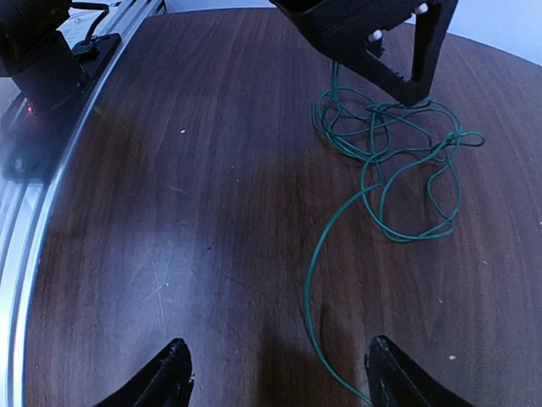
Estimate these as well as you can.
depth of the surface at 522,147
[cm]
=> I'd estimate 21 cm.
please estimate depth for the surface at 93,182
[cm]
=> It's roughly 19 cm from the lens.
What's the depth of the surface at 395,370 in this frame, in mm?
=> Depth: 69 mm.
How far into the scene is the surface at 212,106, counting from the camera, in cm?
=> Estimated at 22 cm.
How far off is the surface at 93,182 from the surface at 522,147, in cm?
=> About 39 cm.
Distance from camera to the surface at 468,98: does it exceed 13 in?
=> no
